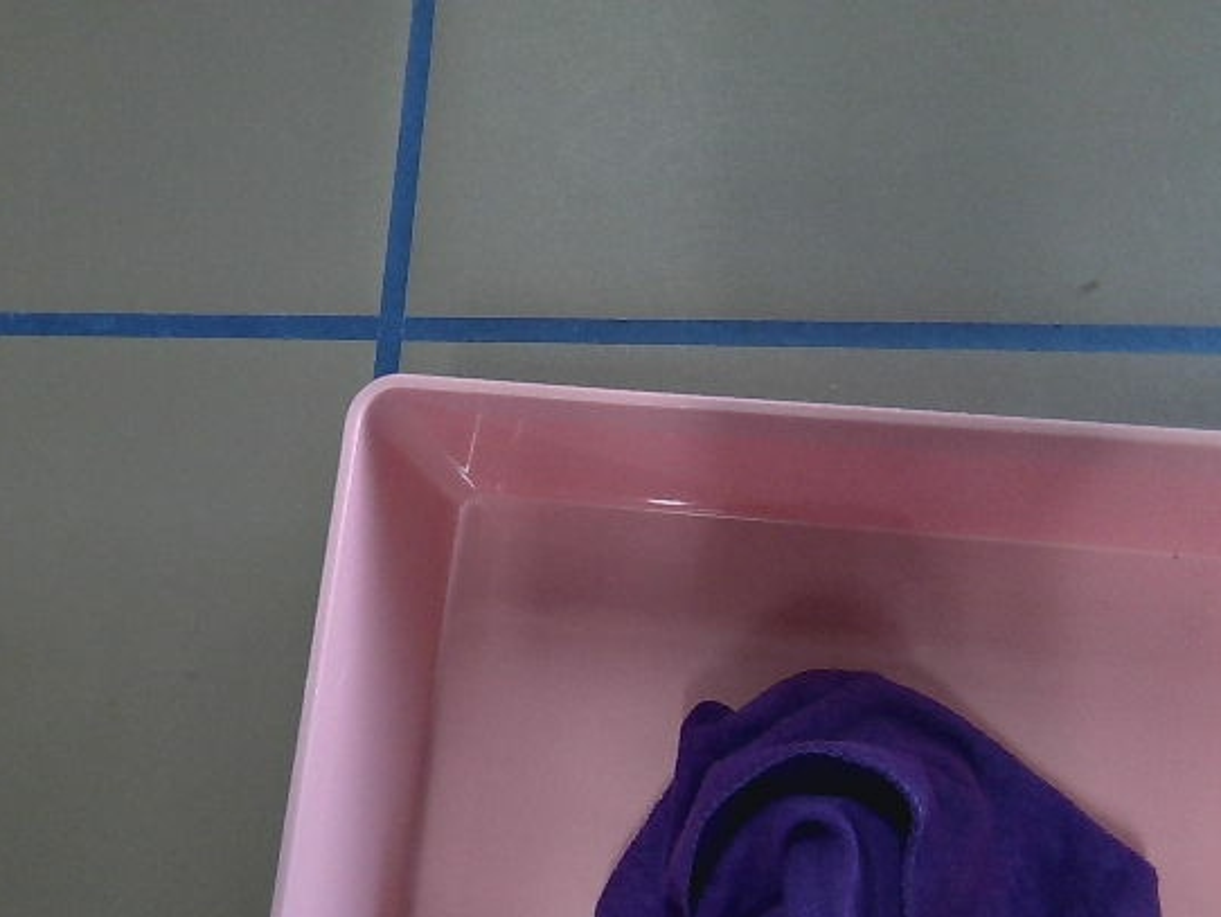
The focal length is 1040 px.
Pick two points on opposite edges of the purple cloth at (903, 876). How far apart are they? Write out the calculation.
True size ≈ 16.9 cm
Opposite edges: (613, 876), (1154, 876)
Size in pixels = 1154 − 613 = 541 px
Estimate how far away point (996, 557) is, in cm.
36.1
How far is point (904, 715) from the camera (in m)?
0.335
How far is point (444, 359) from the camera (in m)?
0.405
